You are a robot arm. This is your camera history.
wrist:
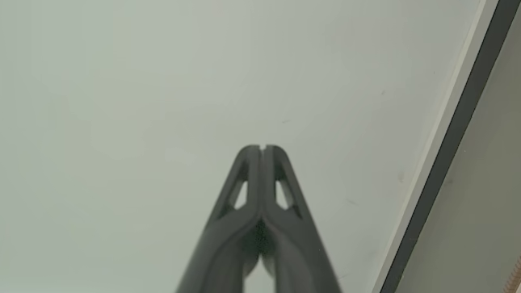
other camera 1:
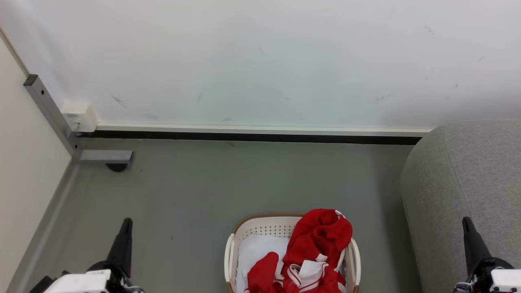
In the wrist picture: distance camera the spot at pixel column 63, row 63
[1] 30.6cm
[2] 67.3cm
2
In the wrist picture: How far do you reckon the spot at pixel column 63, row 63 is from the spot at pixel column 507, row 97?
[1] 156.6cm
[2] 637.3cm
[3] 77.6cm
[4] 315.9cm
3
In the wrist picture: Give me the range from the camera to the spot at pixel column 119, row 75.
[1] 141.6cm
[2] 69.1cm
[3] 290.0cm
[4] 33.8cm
2
